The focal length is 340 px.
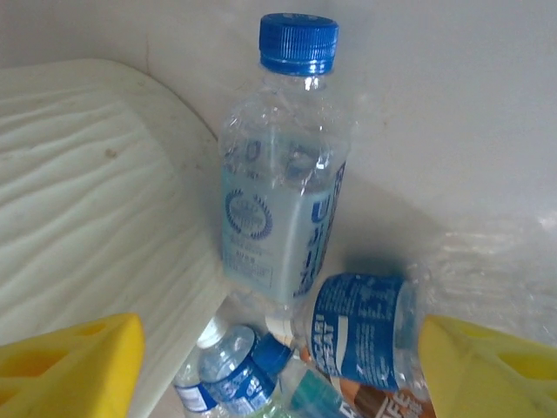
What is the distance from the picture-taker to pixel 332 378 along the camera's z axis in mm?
238

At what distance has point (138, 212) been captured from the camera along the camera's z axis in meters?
0.16

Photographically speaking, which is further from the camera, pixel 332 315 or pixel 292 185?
pixel 332 315

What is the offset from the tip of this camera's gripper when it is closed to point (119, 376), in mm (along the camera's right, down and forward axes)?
(-39, 7, -12)

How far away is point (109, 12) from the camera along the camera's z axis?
210mm

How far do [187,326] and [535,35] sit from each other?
8.32 inches

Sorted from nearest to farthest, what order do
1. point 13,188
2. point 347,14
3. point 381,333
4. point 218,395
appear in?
1. point 13,188
2. point 347,14
3. point 381,333
4. point 218,395

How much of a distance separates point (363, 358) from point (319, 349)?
0.03 metres

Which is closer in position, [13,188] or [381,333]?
[13,188]

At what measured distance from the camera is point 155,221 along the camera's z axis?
17.0 cm

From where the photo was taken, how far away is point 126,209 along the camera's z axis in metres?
0.16

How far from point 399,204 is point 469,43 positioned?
0.08 meters

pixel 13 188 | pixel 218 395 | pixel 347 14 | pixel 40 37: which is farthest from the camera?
pixel 218 395

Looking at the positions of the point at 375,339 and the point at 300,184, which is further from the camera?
the point at 375,339

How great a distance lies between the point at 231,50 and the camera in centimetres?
18.8

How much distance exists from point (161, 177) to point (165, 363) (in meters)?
0.10

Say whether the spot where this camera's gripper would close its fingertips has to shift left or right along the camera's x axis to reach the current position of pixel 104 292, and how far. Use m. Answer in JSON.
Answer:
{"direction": "left", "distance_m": 0.073}

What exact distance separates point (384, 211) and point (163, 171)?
0.13m

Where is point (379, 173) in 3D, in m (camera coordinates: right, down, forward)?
(0.057, -0.019, 0.188)

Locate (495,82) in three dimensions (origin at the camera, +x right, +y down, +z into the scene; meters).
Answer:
(0.093, -0.054, 0.143)

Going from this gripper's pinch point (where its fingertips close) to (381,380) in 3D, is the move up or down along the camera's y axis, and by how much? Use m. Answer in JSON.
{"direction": "down", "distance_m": 0.057}

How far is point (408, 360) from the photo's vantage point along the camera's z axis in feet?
0.58

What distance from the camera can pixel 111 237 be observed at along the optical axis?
5.83 inches

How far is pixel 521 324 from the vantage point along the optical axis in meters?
0.20

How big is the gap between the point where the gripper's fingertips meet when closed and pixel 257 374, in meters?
0.22

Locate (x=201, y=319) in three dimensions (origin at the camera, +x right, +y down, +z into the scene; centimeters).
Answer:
(-4.6, 6.8, 21.0)

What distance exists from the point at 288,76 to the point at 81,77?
0.411ft
